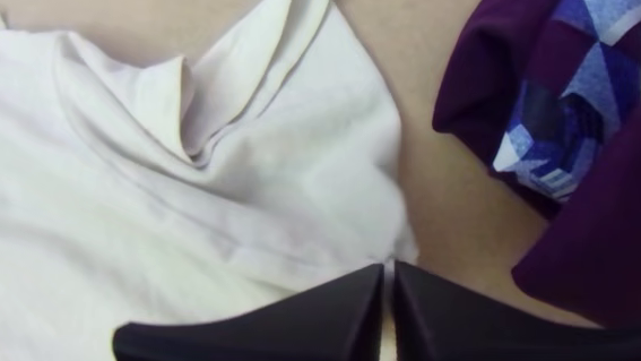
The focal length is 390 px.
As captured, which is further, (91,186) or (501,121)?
(91,186)

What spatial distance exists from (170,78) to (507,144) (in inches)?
5.17

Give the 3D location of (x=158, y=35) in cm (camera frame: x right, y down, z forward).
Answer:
(-8.6, -7.2, 17.9)

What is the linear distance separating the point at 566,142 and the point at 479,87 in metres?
0.037

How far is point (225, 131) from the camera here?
155mm

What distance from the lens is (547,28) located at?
0.101 m

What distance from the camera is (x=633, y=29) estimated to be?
8.3cm

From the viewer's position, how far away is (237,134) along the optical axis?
15.3 centimetres

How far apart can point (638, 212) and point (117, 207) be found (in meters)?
0.184

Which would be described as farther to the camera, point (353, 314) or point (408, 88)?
point (408, 88)

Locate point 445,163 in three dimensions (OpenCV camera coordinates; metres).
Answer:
(0.052, -0.007, 0.156)

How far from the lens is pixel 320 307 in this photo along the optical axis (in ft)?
0.219

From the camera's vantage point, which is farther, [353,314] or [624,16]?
[624,16]

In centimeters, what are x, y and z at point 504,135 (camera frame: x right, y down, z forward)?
(5.6, -1.4, 10.8)

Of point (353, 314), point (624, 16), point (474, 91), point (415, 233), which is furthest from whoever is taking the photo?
point (415, 233)

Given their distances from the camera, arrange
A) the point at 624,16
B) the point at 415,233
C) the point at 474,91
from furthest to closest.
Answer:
the point at 415,233, the point at 474,91, the point at 624,16

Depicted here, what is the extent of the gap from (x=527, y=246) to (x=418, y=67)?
0.305ft

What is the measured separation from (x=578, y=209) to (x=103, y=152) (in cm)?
17.9

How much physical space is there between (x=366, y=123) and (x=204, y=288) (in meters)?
0.092

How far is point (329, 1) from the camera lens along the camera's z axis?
16.8 cm

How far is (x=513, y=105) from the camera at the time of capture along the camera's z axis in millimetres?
111

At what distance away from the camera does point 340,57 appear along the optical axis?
0.530 ft

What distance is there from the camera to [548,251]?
3.64 inches
